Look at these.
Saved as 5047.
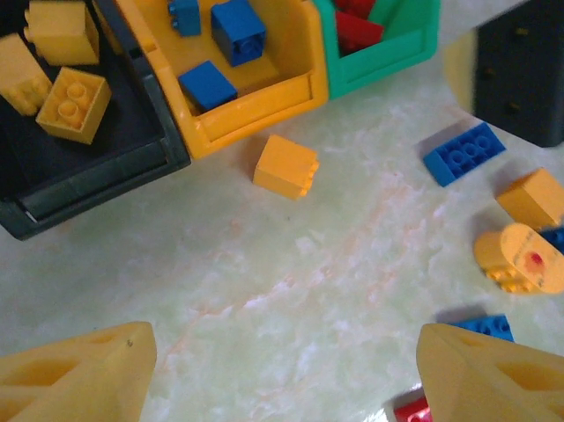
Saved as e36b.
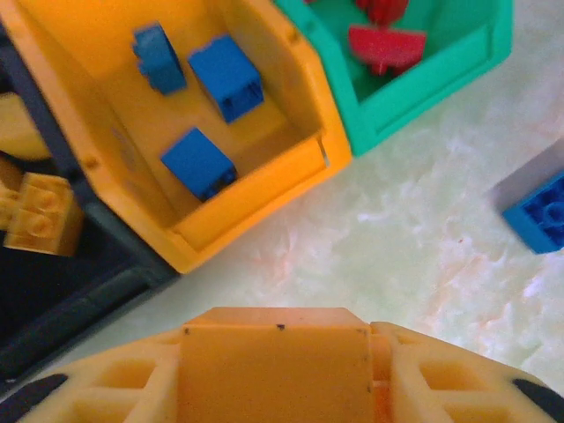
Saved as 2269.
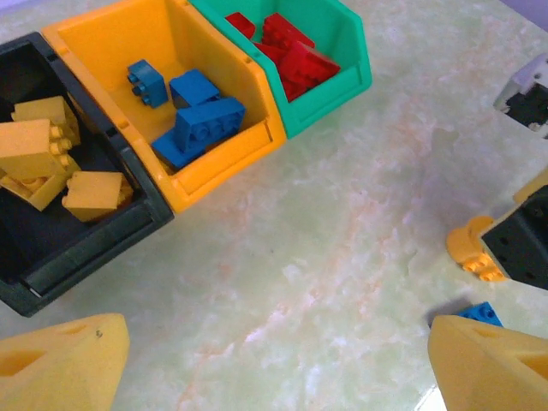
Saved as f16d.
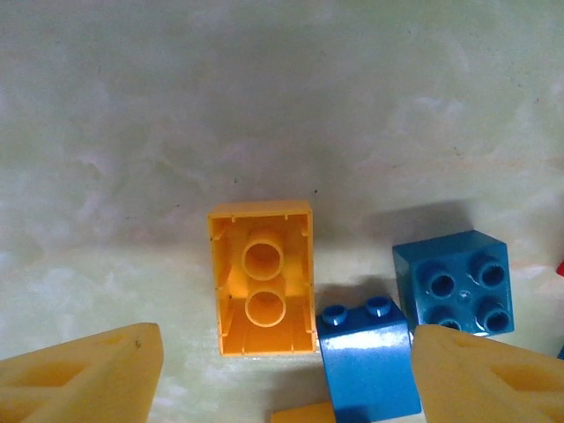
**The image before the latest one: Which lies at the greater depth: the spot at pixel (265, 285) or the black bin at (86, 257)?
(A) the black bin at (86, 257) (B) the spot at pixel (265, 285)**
B

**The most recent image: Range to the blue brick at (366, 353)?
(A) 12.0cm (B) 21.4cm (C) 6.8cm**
A

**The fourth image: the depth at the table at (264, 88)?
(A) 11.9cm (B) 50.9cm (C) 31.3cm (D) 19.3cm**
A

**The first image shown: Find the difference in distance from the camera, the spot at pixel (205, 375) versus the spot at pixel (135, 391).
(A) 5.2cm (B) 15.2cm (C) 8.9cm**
B

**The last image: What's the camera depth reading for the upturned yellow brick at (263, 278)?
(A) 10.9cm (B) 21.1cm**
A

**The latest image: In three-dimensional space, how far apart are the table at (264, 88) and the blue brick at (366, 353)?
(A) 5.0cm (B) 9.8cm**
B

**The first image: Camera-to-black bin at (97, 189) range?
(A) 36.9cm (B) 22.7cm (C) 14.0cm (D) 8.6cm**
B

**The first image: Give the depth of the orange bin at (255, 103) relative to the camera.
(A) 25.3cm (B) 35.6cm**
A

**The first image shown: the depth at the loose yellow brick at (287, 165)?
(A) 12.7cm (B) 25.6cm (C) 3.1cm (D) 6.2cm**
B

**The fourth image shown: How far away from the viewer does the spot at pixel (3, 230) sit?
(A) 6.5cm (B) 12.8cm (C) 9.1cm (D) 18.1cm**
B

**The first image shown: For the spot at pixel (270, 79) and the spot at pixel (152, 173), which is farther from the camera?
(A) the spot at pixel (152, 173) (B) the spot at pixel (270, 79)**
B

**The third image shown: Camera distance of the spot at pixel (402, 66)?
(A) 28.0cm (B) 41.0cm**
B

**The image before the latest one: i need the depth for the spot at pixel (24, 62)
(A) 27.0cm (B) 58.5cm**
A

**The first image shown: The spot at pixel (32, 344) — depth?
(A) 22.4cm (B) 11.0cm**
A

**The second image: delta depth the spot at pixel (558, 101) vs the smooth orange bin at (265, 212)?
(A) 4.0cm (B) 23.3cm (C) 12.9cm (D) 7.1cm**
A

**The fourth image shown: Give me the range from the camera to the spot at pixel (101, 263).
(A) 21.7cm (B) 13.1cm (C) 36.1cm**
B

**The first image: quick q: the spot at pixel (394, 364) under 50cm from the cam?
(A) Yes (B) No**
A

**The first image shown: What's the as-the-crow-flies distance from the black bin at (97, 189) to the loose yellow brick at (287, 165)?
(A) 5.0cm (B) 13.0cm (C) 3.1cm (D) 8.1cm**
B

